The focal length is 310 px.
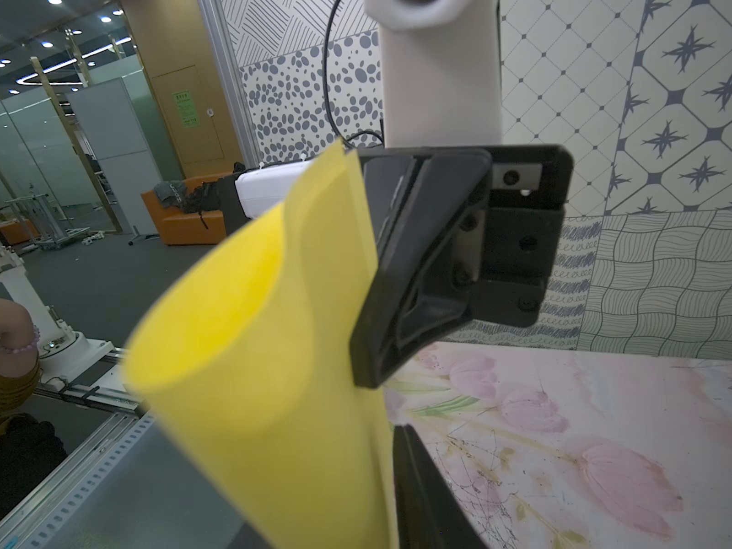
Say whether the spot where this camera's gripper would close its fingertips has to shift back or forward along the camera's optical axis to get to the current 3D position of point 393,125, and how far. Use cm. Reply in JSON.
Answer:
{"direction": "forward", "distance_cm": 4.6}

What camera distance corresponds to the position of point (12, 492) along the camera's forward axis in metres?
0.613

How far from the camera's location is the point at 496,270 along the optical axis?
0.463 feet

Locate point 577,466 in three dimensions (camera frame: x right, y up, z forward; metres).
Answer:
(0.311, -0.265, 0.477)

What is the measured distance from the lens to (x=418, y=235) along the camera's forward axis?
3.64 inches

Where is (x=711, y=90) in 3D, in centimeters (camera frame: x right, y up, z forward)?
(49.7, 24.8, 46.5)

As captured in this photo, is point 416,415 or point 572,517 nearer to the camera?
point 572,517

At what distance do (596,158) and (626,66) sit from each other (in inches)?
4.88

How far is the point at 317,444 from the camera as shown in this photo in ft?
0.212

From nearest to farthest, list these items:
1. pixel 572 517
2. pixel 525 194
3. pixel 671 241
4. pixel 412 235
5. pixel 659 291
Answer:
pixel 412 235, pixel 525 194, pixel 572 517, pixel 671 241, pixel 659 291

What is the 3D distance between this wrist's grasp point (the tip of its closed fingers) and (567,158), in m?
0.122

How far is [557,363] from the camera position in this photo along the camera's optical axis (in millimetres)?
637

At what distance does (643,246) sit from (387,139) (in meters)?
0.659

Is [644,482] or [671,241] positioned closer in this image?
[644,482]

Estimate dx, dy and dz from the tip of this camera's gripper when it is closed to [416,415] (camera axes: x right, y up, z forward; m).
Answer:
(0.095, -0.195, 0.486)

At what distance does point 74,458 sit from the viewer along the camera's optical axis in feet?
1.949

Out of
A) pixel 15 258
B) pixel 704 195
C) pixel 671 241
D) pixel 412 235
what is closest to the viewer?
pixel 412 235

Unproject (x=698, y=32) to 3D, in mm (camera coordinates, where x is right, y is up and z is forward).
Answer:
(455, 311, 440)

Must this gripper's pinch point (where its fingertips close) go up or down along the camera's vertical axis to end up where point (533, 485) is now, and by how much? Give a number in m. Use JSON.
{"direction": "down", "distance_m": 0.235}

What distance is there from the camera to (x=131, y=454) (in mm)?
585

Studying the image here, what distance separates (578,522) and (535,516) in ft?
0.166

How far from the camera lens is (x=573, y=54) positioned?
47.9 cm

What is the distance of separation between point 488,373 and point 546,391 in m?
0.100

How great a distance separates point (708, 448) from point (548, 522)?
0.876 feet

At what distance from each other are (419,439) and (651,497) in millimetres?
552

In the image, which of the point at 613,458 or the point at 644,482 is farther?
the point at 613,458

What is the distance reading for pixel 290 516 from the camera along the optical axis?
64 mm
